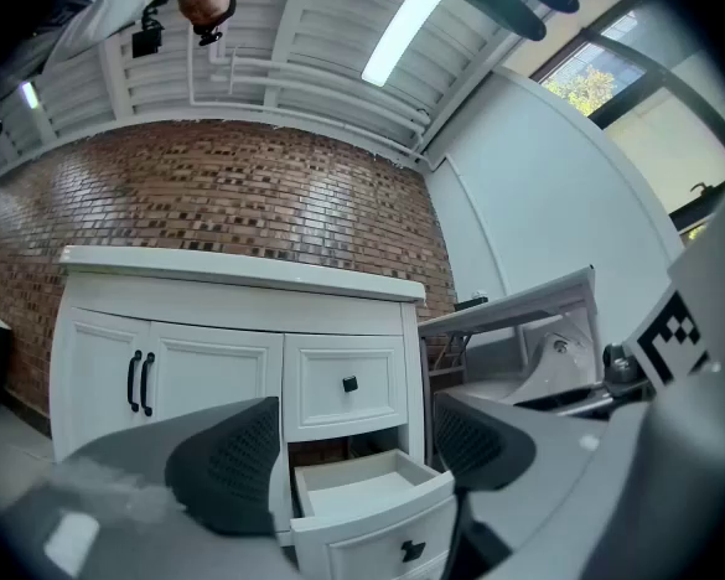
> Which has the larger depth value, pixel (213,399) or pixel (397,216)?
pixel (397,216)
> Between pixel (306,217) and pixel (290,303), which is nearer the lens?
pixel (290,303)
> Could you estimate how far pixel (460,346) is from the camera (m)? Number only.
1.01
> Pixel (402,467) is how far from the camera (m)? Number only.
0.32
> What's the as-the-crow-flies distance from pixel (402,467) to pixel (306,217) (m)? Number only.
1.18
